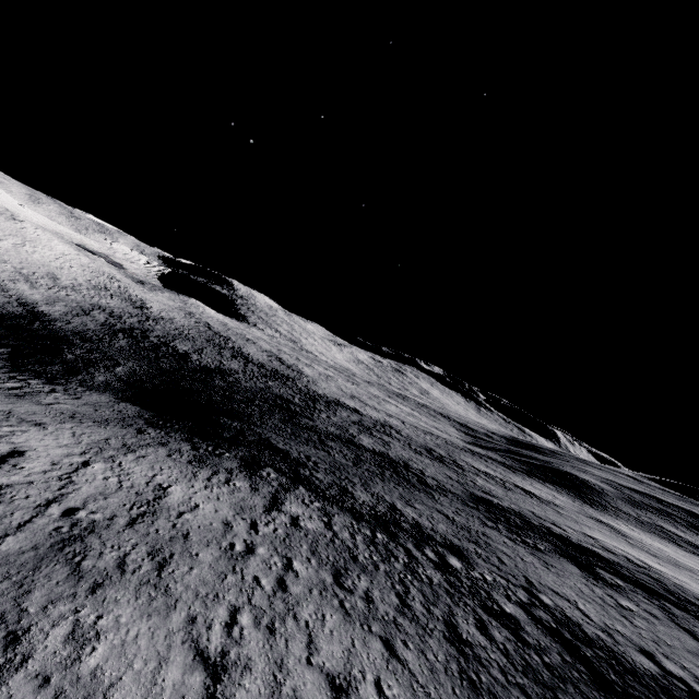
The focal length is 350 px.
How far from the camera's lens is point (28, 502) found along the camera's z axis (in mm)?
12383

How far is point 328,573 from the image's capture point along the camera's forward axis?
14.1 m

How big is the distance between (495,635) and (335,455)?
876 inches

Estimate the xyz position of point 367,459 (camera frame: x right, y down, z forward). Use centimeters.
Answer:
(191, 1161, 3697)

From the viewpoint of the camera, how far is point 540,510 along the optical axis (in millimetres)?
37812

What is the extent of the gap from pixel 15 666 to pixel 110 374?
4530 cm

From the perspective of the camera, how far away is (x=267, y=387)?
6366 centimetres

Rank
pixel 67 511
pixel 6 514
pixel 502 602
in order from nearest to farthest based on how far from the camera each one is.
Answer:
pixel 6 514
pixel 67 511
pixel 502 602

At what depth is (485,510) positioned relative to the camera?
102 ft

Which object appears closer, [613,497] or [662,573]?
[662,573]

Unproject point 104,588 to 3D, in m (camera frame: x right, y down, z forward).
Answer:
(-6.69, 6.51, 9.54)

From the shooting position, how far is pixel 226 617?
9.99 m

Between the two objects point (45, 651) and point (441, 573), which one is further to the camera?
point (441, 573)

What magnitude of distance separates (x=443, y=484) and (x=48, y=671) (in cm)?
3423

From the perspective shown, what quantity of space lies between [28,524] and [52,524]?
62 centimetres

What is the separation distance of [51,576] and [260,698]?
6.40m

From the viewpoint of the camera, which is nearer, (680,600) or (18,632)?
(18,632)

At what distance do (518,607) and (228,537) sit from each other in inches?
529

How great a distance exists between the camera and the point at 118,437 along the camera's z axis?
23609mm

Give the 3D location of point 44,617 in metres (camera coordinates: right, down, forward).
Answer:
(-7.05, 6.19, 8.07)

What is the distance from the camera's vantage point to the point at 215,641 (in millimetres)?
9047

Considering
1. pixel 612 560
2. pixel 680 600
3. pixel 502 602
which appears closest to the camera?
pixel 502 602

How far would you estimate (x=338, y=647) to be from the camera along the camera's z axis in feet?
33.9
